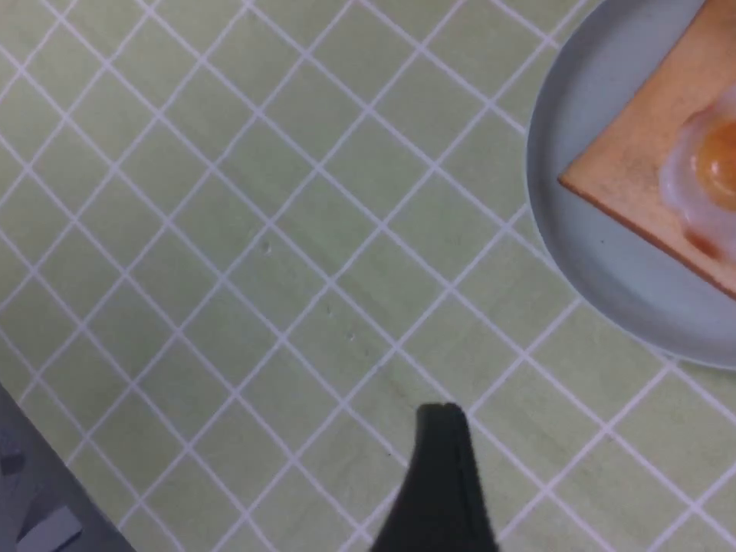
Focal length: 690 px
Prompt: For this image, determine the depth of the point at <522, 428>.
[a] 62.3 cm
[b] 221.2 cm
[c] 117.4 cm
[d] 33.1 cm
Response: [d] 33.1 cm

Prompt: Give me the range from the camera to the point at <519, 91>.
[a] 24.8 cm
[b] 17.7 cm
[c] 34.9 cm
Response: [c] 34.9 cm

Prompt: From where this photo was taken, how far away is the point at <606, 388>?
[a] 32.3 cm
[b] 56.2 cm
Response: [a] 32.3 cm

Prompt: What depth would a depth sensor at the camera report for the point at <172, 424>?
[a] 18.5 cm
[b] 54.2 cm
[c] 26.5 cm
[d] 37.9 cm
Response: [d] 37.9 cm

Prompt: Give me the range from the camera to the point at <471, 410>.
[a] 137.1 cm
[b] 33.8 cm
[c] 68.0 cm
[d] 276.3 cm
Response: [b] 33.8 cm

